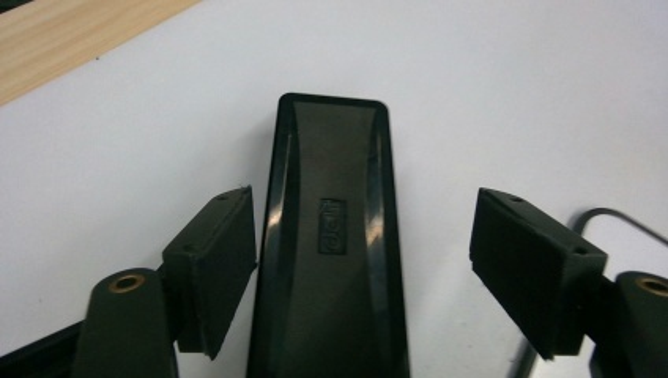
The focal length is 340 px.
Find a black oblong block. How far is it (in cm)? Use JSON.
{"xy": [336, 237], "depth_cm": 12.2}
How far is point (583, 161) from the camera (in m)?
0.20
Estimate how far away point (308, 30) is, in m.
0.22
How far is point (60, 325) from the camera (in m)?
0.12
